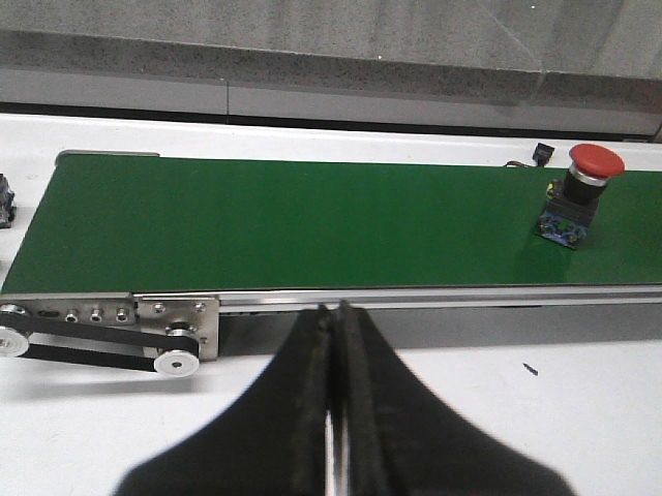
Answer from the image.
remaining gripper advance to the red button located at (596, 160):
285 millimeters.
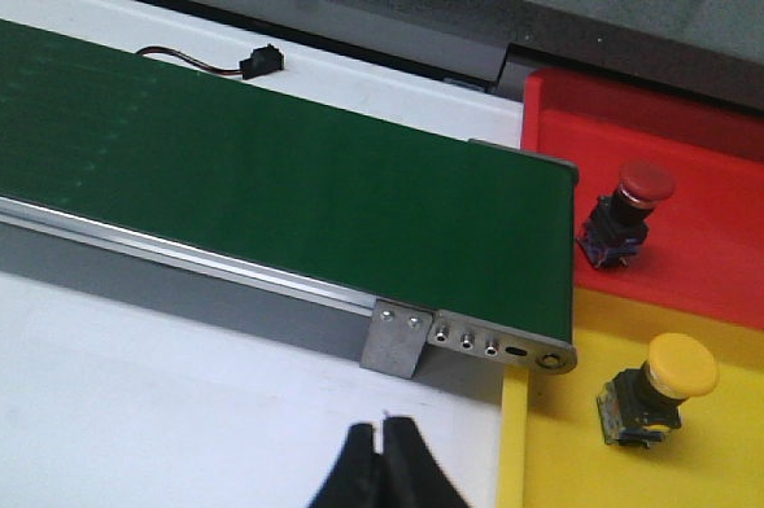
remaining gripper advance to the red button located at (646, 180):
322 millimeters.
